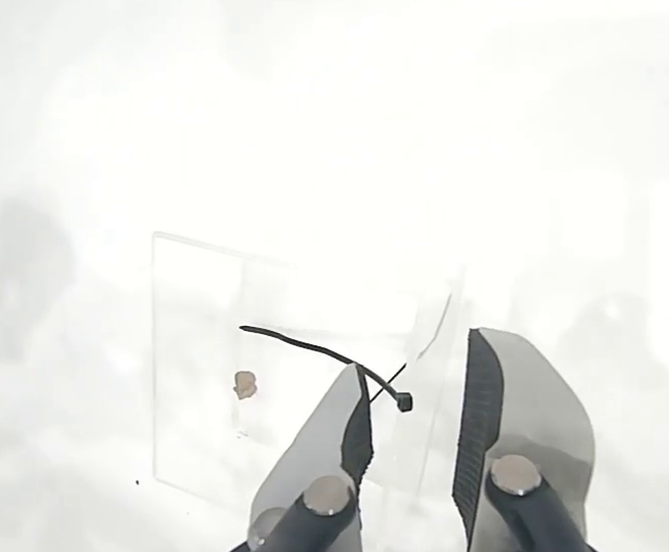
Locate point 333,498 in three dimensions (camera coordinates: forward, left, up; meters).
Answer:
(0.081, 0.001, -0.038)

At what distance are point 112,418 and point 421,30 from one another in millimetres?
228

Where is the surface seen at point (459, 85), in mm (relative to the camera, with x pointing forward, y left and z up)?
(170, -42, 64)

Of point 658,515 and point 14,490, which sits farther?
point 14,490

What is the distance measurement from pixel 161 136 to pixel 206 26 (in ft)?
0.157

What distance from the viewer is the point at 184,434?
0.245m

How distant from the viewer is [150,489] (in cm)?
25.9

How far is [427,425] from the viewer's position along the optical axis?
0.615 feet

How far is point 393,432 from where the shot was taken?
194 mm

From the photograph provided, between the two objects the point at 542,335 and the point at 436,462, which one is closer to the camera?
the point at 542,335

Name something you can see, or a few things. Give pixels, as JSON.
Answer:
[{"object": "clear plate", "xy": [198, 416]}, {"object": "zip tie", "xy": [324, 350]}]

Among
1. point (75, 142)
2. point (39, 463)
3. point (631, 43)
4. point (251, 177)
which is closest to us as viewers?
point (631, 43)

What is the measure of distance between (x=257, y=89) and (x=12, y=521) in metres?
0.294

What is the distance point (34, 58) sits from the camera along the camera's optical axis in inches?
10.12

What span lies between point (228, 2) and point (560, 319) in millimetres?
173

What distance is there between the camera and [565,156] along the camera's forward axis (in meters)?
0.155

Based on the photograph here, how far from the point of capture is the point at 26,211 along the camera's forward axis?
271mm

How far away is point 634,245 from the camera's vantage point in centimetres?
14.7
